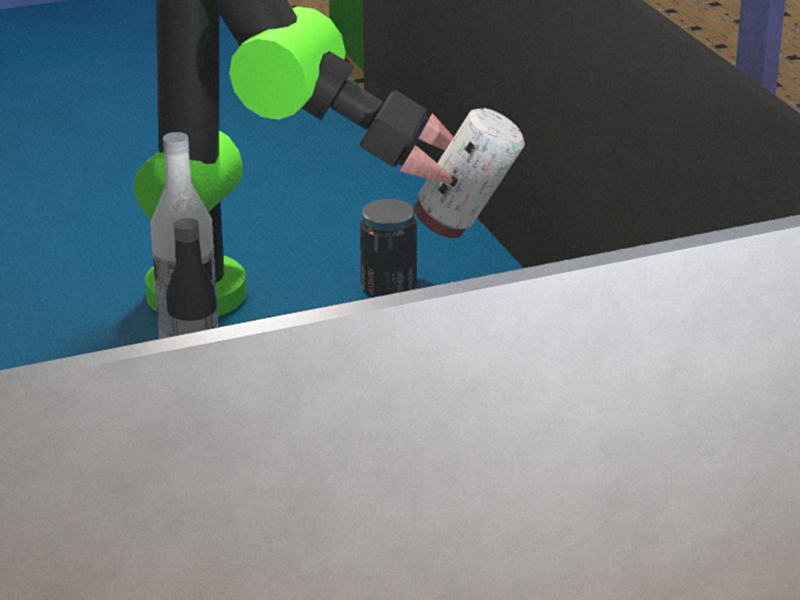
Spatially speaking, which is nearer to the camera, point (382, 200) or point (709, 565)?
point (709, 565)

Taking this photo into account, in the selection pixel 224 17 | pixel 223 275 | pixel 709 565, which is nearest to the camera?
pixel 709 565

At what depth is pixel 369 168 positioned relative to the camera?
9.647ft

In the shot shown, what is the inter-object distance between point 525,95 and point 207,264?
91.5 cm

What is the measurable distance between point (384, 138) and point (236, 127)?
82.5 centimetres

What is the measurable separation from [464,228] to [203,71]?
0.382m

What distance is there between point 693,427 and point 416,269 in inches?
33.04

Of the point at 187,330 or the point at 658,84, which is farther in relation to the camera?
the point at 658,84

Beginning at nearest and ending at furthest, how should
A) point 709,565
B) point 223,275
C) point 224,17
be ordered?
point 709,565, point 224,17, point 223,275

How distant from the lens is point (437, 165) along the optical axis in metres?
2.294

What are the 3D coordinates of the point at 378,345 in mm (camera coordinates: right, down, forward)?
(-18, 39, 1636)

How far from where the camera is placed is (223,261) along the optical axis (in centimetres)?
256.9

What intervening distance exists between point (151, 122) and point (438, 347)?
5.017ft

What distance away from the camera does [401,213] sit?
2.552 m

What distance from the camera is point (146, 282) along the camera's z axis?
256.6 cm

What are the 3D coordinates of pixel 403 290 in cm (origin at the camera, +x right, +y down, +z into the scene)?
(0.5, -1.3, 258.4)

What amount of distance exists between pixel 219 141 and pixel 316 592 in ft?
2.998

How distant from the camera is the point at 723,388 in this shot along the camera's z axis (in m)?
1.806

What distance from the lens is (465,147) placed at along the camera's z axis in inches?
90.25

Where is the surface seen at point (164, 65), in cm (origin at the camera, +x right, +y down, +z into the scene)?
(-29.3, -29.2, 239.5)

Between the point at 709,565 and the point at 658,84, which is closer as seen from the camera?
the point at 709,565

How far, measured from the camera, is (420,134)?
7.650ft

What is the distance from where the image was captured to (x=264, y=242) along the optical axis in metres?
2.732
